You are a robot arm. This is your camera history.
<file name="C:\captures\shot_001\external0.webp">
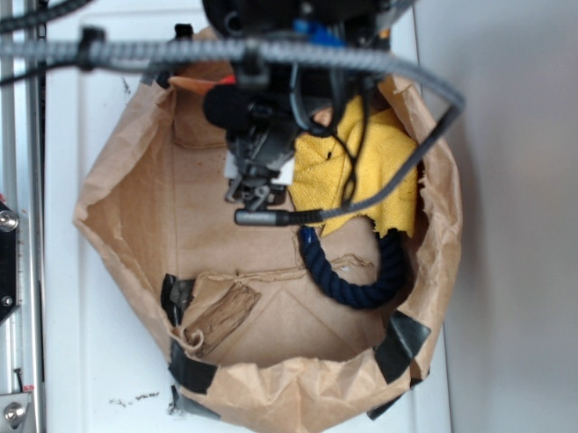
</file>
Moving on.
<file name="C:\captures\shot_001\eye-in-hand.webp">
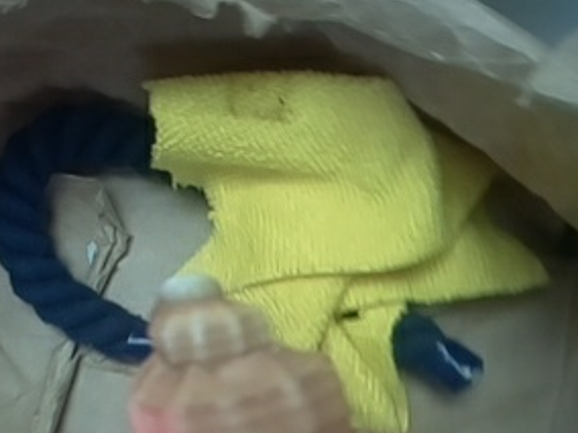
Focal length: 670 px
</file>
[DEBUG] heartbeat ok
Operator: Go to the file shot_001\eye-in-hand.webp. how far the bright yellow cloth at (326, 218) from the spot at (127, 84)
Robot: Somewhere around 2.9 inches.
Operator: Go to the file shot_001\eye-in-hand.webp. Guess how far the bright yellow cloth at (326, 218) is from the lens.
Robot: Its depth is about 7.1 inches.
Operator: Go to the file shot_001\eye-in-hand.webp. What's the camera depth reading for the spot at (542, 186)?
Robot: Depth: 6.2 inches.
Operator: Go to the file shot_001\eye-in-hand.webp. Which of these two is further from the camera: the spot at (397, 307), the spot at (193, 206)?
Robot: The spot at (193, 206).
